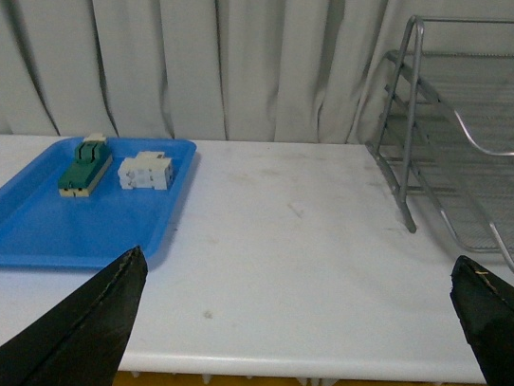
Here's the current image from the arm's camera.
How far would my fingertips travel in a straight line to get to the rack near 471,144, in inches? A rough figure will do. Answer in JSON. -> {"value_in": 15}
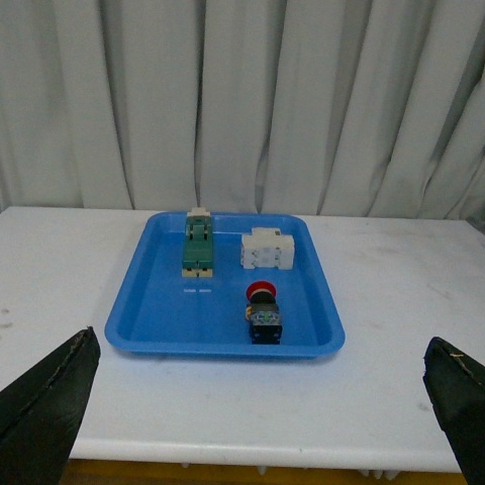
How far would my fingertips travel in a straight line to get to the button near 265,312, in inches? A rough figure will do. Answer in JSON. -> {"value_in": 14}
